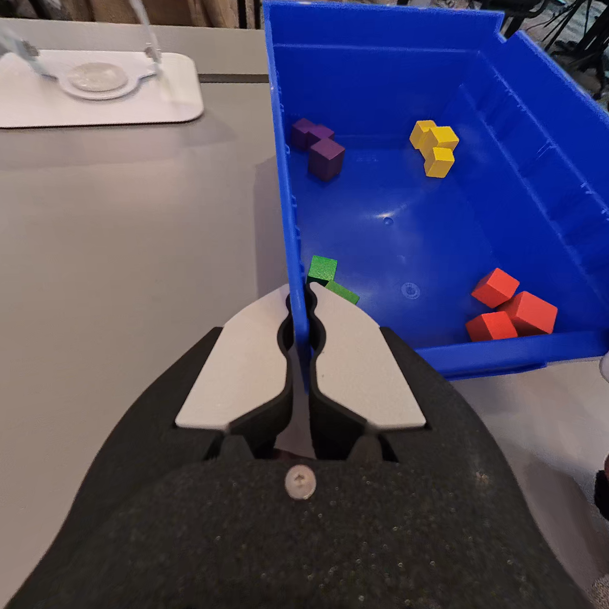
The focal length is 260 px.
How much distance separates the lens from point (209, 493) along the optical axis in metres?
0.047

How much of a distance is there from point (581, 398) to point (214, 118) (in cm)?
46.9

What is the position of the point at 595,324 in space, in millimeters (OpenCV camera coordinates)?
(192, 13, 168)

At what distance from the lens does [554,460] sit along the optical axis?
182 millimetres

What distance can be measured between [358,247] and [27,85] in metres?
0.429

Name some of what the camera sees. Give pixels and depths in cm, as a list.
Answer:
- red cubes (514,310): 18.6 cm
- grey tabletop (132,230): 22.9 cm
- green cubes (324,270): 19.6 cm
- blue box (543,184): 19.5 cm

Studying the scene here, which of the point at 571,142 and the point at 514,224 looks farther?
the point at 514,224

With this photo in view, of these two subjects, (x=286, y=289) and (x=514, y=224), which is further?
(x=514, y=224)

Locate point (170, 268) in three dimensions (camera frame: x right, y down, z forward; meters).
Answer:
(-0.113, -0.030, 0.216)

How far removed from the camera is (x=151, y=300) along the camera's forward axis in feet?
0.662

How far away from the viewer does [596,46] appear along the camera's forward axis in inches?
95.07

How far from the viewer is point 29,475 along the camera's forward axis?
0.146m

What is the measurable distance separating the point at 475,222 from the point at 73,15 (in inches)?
67.68

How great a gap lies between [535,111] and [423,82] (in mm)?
113

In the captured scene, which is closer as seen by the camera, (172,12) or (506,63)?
(506,63)

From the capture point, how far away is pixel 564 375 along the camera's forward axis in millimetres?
213

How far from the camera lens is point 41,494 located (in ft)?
0.469

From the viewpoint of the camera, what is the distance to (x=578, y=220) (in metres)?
0.175
